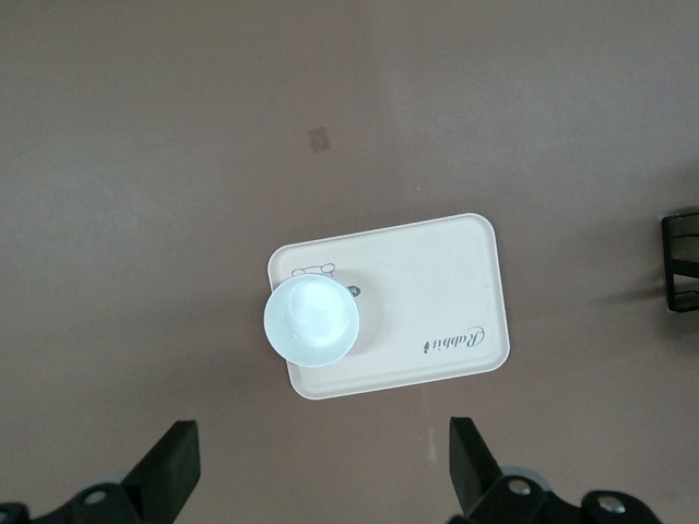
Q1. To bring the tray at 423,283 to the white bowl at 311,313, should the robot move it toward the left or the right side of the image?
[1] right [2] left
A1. [2]

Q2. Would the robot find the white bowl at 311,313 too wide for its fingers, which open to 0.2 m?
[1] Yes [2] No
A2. [2]

